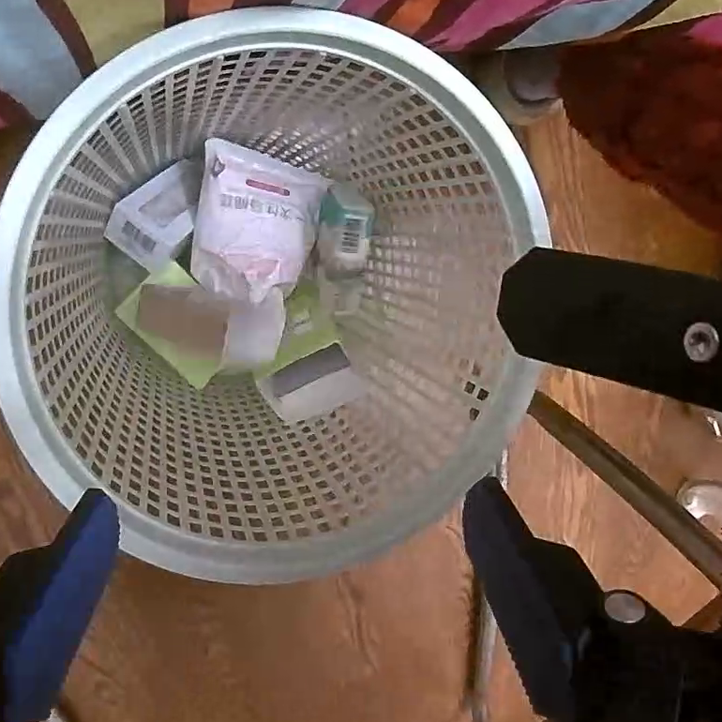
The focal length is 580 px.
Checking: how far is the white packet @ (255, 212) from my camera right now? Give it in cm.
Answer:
Depth: 33.8 cm.
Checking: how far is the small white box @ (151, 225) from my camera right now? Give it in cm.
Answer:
Depth: 34.1 cm.
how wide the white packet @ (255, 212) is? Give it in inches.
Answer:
It's about 2.9 in across.
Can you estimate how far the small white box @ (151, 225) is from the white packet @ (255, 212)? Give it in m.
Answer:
Around 0.064 m.
